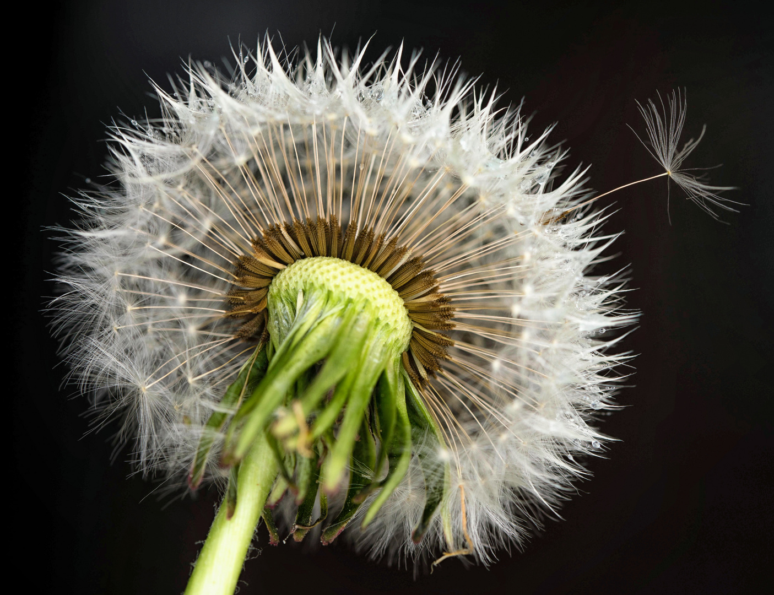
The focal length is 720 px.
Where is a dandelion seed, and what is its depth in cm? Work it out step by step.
Pixel: (676, 155)
Endpoints: (651, 99), (716, 217)
Apparent span = √((716 − 651)² + (217 − 99)²) = 135 px
Physical span ≈ 1.1 cm
Depth = focal length × physical span / apparent span = 720 × 1.1 / 135 = 5.9 cm
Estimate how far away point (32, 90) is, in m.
0.055
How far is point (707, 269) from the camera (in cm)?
5.8
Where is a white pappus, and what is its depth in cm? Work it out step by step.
Pixel: (390, 194)
Endpoints: (84, 194), (622, 361)
Apparent span = √((622 − 84)² + (361 − 194)²) = 563 px
Physical span ≈ 3.3 cm
Depth = focal length × physical span / apparent span = 720 × 3.3 / 563 = 4.2 cm
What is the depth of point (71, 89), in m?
0.057
